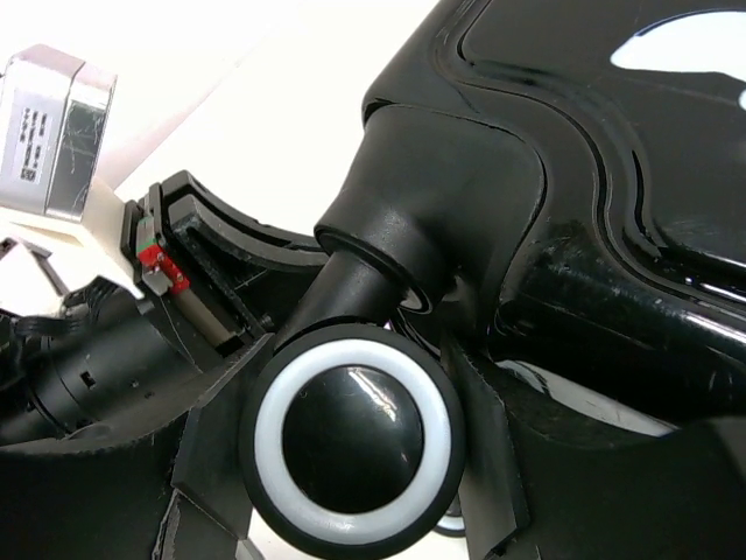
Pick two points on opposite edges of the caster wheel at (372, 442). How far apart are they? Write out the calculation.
Physical size: about 5.0 cm
Edges: (239, 442), (463, 442)
Size in pixels = 463 - 239 = 224 px
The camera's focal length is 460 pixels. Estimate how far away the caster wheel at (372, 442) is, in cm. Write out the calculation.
Depth = focal length * physical size / size in pixels = 460 * 5.0 / 224 = 10.3 cm
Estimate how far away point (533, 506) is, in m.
0.063
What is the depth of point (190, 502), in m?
0.079
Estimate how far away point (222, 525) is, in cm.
9.3
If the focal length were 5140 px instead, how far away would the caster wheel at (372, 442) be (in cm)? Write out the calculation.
Depth = focal length * physical size / size in pixels = 5140 * 5.0 / 224 = 114.7 cm
